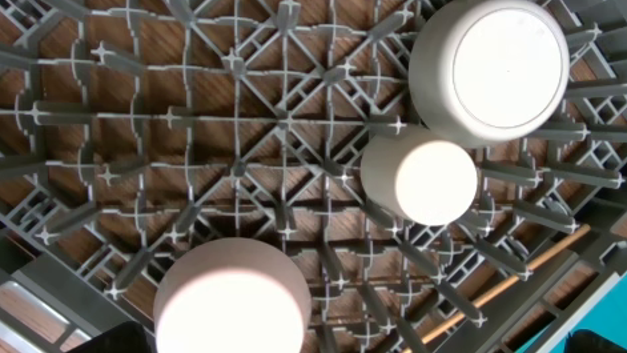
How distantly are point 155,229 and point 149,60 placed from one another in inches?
5.37

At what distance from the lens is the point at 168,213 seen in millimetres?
372

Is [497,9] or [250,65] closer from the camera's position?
[497,9]

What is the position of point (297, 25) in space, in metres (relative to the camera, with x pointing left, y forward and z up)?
(0.012, 0.360, 0.122)

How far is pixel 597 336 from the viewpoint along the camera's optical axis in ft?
0.264

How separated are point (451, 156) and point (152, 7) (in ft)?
0.840

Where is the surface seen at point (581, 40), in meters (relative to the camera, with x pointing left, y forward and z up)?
(-0.215, 0.330, 0.110)

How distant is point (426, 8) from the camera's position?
0.356 m

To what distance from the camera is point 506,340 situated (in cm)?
38.0

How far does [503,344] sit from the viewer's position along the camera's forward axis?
1.207 ft

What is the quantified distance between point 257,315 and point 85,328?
13.6 cm

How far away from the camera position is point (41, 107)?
322mm

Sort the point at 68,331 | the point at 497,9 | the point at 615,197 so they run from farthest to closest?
the point at 615,197 > the point at 68,331 > the point at 497,9

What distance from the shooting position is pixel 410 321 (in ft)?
1.348

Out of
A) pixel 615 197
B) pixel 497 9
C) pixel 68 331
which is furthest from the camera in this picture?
pixel 615 197

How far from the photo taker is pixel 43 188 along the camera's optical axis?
0.353 m

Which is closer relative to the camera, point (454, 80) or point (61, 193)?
point (454, 80)

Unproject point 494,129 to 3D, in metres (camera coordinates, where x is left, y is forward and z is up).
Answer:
(-0.129, 0.297, 0.033)

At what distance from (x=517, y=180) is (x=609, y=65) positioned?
15.3cm

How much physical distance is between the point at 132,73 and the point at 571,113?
387mm

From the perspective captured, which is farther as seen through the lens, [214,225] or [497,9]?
[214,225]

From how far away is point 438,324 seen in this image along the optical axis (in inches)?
16.13

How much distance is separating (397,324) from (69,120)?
318mm
